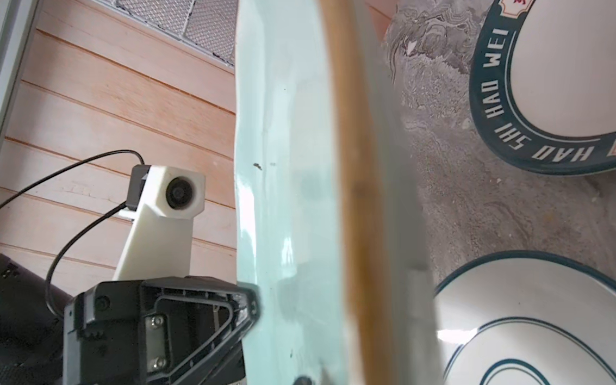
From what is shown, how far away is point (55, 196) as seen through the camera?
57.5 cm

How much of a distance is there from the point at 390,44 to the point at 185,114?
1.049 ft

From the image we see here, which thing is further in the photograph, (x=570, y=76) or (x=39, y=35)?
(x=39, y=35)

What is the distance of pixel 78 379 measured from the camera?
0.662ft

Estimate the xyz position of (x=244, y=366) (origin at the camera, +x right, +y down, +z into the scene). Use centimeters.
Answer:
(-3.4, 9.2, 21.5)

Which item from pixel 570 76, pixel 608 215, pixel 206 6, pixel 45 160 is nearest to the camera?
pixel 608 215

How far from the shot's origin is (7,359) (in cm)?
25.1

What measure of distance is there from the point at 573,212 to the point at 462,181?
0.103 metres

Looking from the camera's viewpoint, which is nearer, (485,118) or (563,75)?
(563,75)

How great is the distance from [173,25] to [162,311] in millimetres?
377

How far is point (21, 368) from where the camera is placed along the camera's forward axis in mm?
253

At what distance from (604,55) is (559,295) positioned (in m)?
0.138

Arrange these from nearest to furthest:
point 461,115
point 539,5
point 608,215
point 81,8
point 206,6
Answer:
point 608,215 → point 539,5 → point 461,115 → point 206,6 → point 81,8

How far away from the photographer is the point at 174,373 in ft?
0.673

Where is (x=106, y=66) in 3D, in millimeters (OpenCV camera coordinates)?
(-271, -162, 547)

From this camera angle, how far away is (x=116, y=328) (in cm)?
21.0

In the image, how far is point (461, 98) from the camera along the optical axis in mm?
324

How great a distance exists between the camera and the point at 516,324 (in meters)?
0.202

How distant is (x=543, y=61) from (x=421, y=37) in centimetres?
21.6

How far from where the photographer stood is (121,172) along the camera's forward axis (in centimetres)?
58.4

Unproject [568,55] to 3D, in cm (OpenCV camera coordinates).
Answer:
(17.5, -8.6, 22.0)

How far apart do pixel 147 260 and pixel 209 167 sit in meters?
0.387

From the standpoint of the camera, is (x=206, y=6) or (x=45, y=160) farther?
(x=45, y=160)
